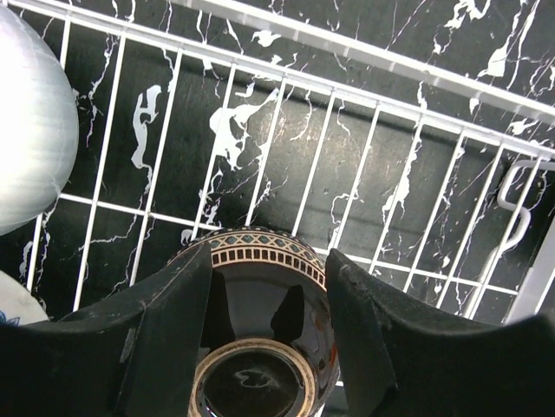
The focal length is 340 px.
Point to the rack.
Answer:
(364, 104)

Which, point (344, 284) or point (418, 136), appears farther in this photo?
point (418, 136)

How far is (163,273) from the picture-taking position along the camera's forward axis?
0.108m

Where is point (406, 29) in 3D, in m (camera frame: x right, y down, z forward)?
(0.087, -0.117, 0.217)

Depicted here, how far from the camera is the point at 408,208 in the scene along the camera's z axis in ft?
0.798

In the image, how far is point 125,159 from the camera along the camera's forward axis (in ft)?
0.701

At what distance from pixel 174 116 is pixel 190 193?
0.049 meters

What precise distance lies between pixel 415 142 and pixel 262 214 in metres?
0.112

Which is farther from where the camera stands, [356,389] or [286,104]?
[286,104]

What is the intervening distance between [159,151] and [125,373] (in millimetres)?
138

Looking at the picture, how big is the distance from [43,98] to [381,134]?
0.629 feet

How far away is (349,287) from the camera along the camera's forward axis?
10.2 centimetres

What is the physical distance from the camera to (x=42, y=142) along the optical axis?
0.142 metres

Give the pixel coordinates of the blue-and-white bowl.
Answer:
[9, 306]

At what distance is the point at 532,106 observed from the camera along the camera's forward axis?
0.121 metres

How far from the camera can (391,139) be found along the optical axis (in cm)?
23.1

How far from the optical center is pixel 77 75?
200mm

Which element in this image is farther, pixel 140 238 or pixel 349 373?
pixel 140 238

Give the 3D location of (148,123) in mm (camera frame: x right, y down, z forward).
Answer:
(-76, -54, 211)

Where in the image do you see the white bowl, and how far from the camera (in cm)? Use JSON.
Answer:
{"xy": [26, 122], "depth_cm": 13.5}
